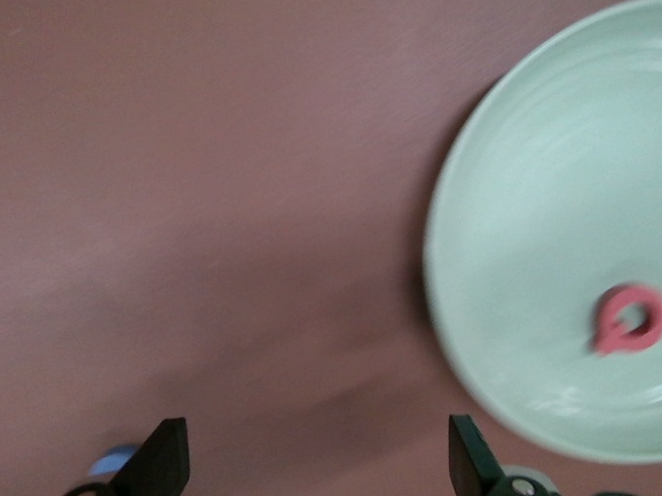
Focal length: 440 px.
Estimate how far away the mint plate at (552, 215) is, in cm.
18.7
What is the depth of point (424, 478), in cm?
23.2
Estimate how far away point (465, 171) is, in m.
0.189
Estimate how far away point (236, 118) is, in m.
0.201
